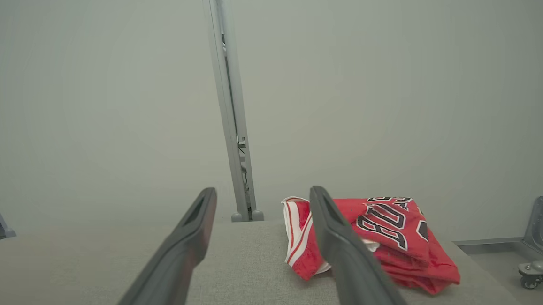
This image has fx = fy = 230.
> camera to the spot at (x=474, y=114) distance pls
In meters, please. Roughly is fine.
Roughly 0.70 m
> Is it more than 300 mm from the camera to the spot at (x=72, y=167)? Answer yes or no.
Yes
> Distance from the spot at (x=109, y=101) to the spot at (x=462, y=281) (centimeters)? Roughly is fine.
Roughly 91 cm
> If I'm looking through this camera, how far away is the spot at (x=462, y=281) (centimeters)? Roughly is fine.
Roughly 31 cm
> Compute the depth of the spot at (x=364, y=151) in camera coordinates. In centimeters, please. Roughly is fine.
Roughly 74 cm
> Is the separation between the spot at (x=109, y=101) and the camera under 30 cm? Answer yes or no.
No
